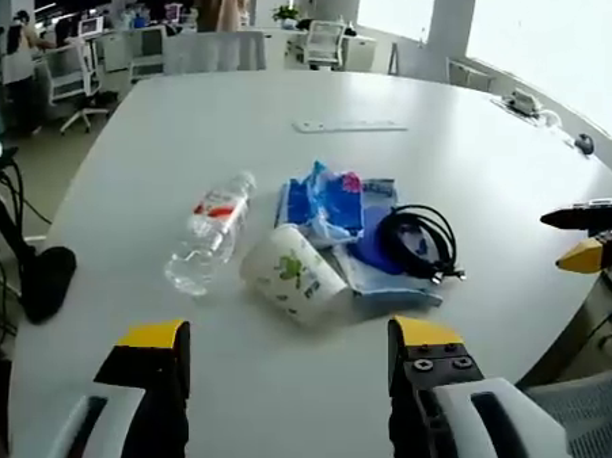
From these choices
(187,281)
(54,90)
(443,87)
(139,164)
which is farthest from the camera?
(54,90)

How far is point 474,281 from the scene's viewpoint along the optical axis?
31.3 centimetres

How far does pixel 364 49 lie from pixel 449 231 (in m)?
3.474

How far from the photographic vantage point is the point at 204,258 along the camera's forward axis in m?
0.264

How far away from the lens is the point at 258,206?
376 mm

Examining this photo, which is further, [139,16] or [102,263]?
[139,16]

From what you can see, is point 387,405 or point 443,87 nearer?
point 387,405

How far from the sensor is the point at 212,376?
20.9 cm

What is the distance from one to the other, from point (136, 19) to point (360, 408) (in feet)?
11.999

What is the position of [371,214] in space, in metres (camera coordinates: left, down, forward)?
(-0.085, -0.018, 0.369)

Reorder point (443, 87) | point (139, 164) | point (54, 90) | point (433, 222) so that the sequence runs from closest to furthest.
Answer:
point (433, 222)
point (139, 164)
point (443, 87)
point (54, 90)

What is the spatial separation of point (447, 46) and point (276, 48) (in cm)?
195.7

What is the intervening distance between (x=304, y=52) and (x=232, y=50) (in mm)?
2308

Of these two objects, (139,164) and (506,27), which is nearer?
(139,164)

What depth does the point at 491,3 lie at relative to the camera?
1682mm

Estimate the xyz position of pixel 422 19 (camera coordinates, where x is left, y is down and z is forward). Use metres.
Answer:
(-1.481, -2.480, 2.580)

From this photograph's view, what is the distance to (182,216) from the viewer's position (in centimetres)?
34.5

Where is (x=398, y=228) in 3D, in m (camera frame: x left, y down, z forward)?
(-0.116, 0.001, 0.348)

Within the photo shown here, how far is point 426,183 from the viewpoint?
46.8 centimetres

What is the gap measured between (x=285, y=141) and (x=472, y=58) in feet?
9.290

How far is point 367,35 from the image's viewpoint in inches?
138.78

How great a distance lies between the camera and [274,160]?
467 mm

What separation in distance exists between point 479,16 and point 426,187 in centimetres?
293.3
